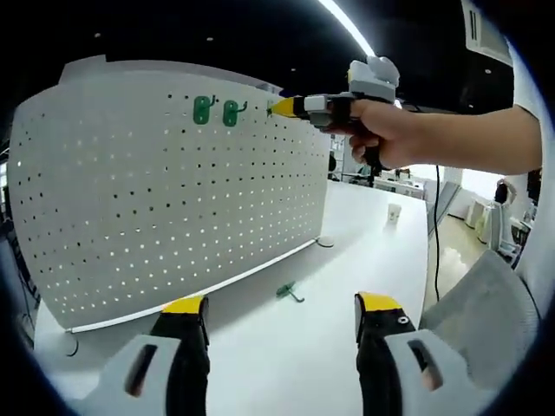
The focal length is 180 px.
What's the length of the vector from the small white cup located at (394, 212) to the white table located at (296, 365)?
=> Straight-line distance, the small white cup located at (394, 212) to the white table located at (296, 365): 0.782 meters.
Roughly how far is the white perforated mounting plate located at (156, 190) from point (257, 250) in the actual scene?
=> A straight line from the white perforated mounting plate located at (156, 190) to point (257, 250) would be 0.237 meters long.
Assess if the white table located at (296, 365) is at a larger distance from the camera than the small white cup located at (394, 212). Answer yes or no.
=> No.
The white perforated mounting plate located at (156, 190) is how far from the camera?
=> The camera sees the white perforated mounting plate located at (156, 190) at a depth of 0.207 meters.
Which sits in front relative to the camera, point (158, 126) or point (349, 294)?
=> Measured from the camera, the closer of point (158, 126) and point (349, 294) is point (158, 126).
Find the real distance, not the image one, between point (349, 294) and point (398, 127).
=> The segment joining point (349, 294) and point (398, 127) has a length of 0.309 meters.
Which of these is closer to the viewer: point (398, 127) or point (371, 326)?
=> Point (398, 127) and point (371, 326) differ in depth, and the closer of them is point (371, 326).
